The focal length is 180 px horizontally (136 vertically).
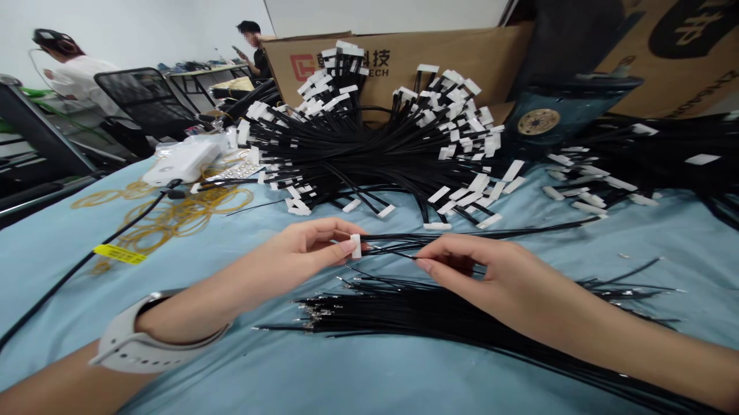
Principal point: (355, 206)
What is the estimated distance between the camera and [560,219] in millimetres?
220

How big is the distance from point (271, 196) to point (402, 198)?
19.3cm

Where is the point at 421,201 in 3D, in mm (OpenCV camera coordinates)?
(87, -8, 238)

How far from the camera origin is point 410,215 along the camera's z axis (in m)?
0.24

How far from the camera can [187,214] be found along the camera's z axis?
0.26 m

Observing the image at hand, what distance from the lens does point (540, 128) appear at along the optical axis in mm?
210

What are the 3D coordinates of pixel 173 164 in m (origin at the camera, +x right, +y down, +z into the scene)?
(-0.292, -0.088, 0.292)

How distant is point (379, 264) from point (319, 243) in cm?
6.8

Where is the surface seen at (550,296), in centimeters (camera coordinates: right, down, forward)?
(10.6, 6.5, 9.8)

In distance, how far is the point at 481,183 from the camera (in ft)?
0.70

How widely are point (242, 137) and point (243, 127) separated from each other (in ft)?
0.06

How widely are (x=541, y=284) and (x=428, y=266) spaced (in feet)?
0.21

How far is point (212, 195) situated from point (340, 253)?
25.1 centimetres

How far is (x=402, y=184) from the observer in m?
0.24

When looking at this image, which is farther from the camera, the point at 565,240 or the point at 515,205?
the point at 515,205

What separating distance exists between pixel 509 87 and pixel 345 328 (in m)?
0.43

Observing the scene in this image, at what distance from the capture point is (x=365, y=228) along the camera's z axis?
223 millimetres

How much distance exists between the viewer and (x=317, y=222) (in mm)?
159

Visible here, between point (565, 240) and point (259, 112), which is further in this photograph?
point (259, 112)

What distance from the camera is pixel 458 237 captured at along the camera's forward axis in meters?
0.14
